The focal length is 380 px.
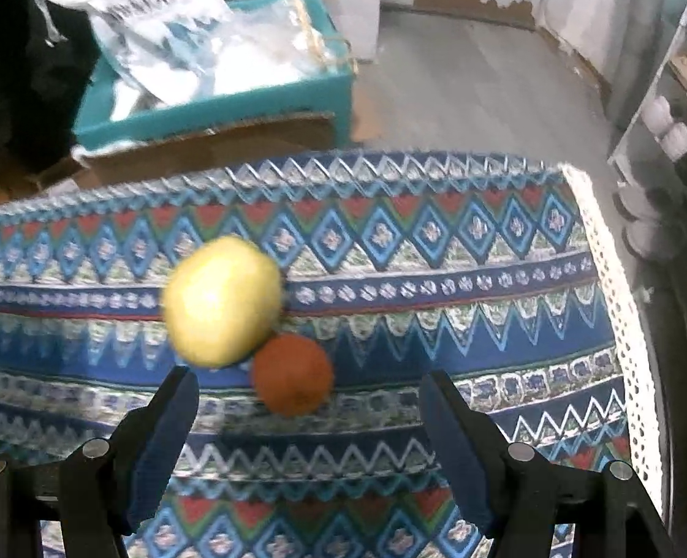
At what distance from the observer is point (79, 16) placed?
1.107 feet

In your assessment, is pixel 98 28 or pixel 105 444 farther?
pixel 98 28

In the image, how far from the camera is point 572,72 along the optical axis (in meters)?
1.111

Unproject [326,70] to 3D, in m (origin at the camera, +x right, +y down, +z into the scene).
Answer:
(-0.015, -0.239, 0.386)

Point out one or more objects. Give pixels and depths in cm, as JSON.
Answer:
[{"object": "yellow fruit", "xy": [223, 302], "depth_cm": 19.4}, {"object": "small orange fruit", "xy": [293, 376], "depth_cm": 19.7}]

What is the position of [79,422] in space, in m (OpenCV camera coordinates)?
(-0.183, 0.103, 0.204)

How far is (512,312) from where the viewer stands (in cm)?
24.8

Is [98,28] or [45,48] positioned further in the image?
[45,48]

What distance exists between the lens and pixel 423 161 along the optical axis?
11.25 inches

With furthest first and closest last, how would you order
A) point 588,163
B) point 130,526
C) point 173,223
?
point 588,163 → point 173,223 → point 130,526

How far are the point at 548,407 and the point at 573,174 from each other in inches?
7.82

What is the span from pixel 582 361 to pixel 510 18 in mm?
1668

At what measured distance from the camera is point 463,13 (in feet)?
4.064

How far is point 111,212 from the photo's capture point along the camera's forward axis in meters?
0.257

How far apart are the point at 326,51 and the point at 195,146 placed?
0.198 m

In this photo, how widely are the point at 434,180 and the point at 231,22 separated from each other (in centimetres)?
31.6

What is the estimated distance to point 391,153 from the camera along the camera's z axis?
286mm

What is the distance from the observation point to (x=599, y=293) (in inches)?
9.25
